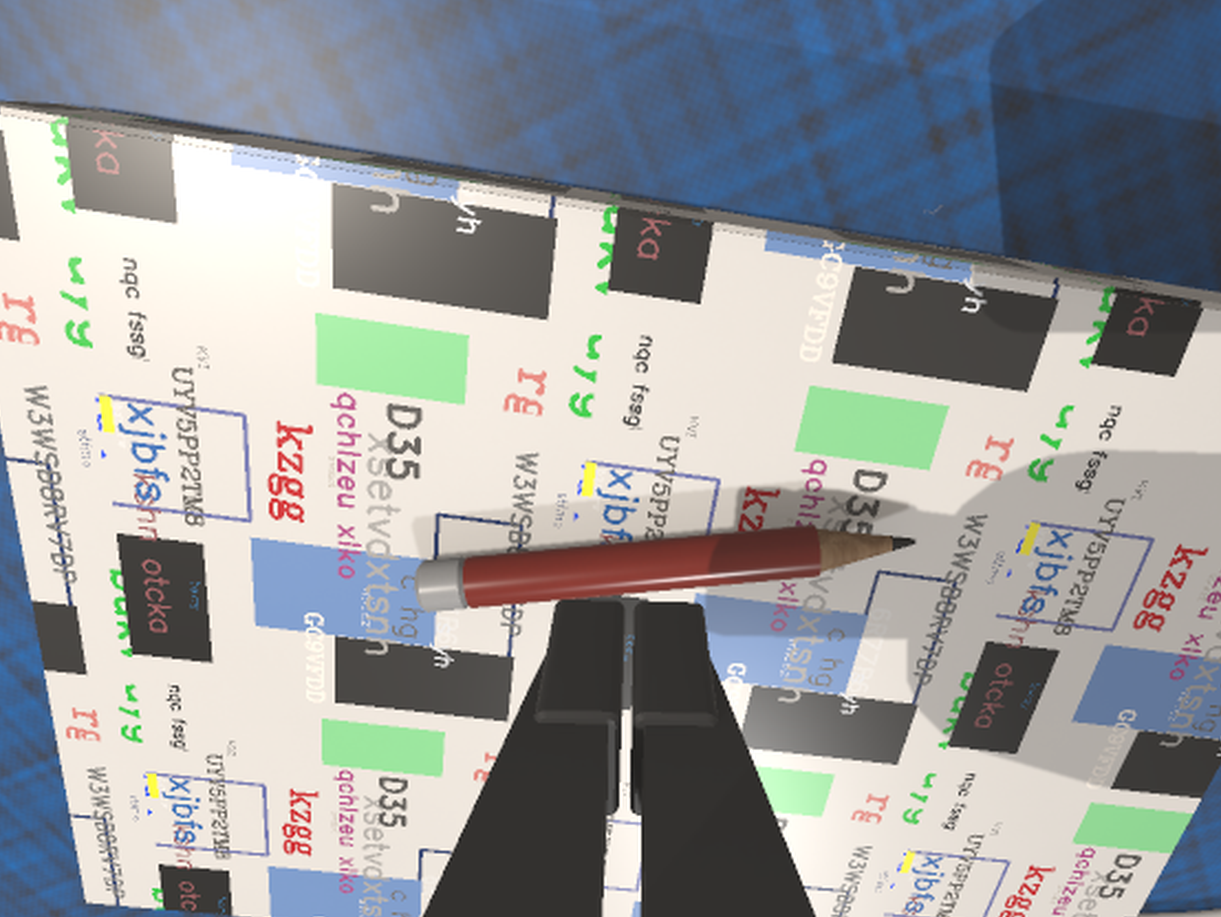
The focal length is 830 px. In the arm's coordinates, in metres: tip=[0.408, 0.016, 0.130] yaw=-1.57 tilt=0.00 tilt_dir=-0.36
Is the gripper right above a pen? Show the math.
Pen: at (642, 567)
Spot straight below the gripper: (632, 489)
Offset right in the picture ≈ 0.002 m
Offset up in the picture ≈ -0.011 m
Picture right, in the arm's axes = (cos(yaw), sin(yaw)) = (cos(-1.57), sin(-1.57)) = (0.001, -1.000)
Picture up, in the arm's axes = (-sin(yaw), cos(yaw)) = (1.000, 0.001)
Move = offset right * picture right + offset up * picture up = 0.002 * (0.001, -1.000) + (-0.011) * (1.000, 0.001) = (-0.011, -0.002) m
Target = tip + move = (0.408, 0.016) + (-0.011, -0.002) = (0.397, 0.014) m
Distance to move = sqrt((-0.011)^2 + (-0.002)^2) = 0.011 m
Lined up (within 0.02 m)? 0.011 < 0.02, so yes
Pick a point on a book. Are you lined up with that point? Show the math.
Book: at (604, 395)
Spot straight below the gripper: (632, 489)
Offset right in the picture ≈ -0.005 m
Offset up in the picture ≈ 0.017 m
Picture right, in the arm's axes = (cos(yaw), sin(yaw)) = (cos(-1.57), sin(-1.57)) = (0.001, -1.000)
Picture up, in the arm's axes = (-sin(yaw), cos(yaw)) = (1.000, 0.001)
Move = offset right * picture right + offset up * picture up = -0.005 * (0.001, -1.000) + 0.017 * (1.000, 0.001) = (0.017, 0.005) m
Target = tip + move = (0.408, 0.016) + (0.017, 0.005) = (0.425, 0.021) m
Distance to move = sqrt(0.017^2 + 0.005^2) = 0.018 m
Lined up (within 0.02 m)? 0.018 < 0.02, so yes
